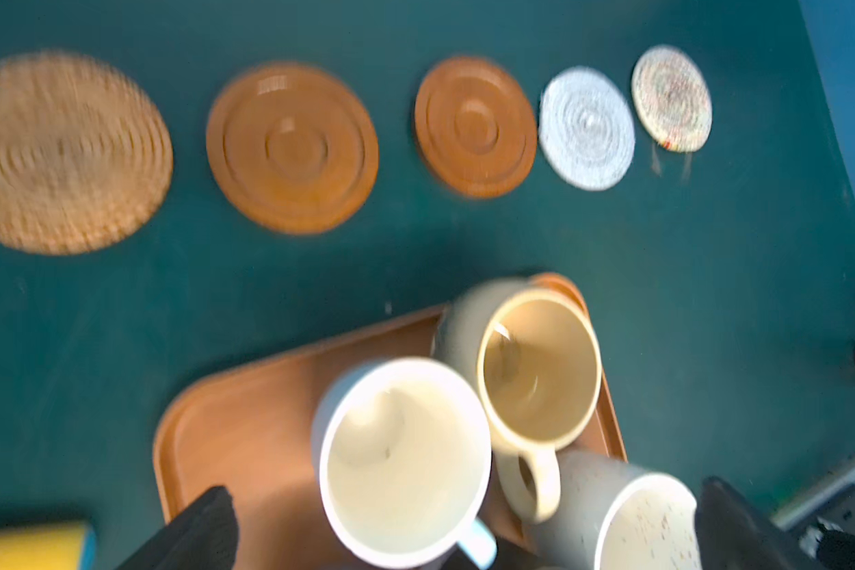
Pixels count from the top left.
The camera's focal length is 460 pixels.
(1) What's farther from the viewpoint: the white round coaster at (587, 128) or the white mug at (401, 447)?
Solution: The white round coaster.
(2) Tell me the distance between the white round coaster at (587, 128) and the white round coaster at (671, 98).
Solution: 11.8 centimeters.
